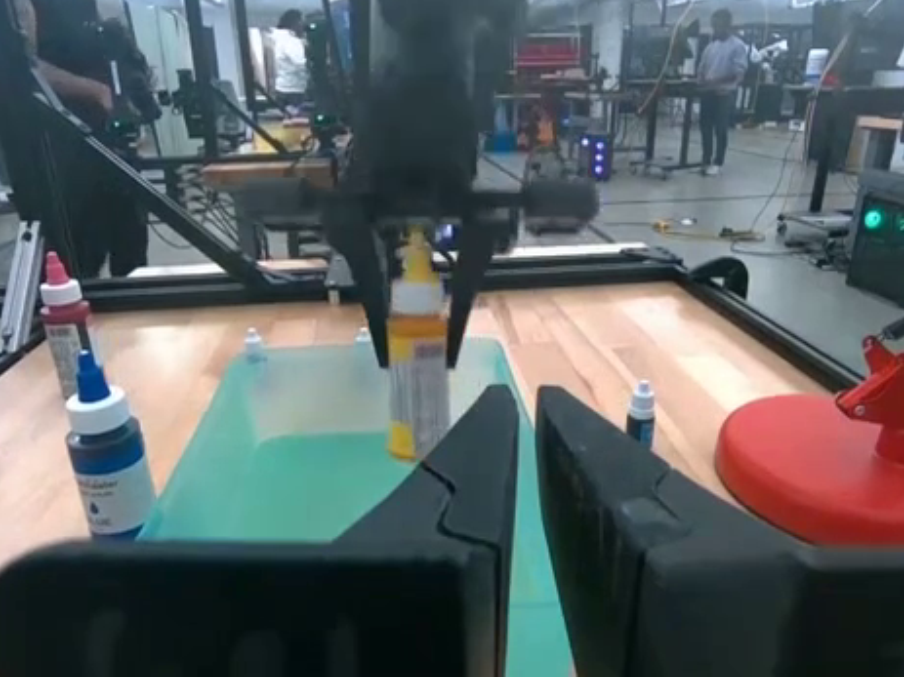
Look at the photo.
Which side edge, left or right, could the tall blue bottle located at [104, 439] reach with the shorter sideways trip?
Left.

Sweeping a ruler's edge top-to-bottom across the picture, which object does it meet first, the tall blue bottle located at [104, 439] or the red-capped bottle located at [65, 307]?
The red-capped bottle.

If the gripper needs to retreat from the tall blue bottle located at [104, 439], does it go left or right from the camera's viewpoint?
Right.

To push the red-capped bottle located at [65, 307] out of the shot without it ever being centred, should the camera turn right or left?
Right.

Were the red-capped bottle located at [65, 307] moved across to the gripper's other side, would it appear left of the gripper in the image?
No.

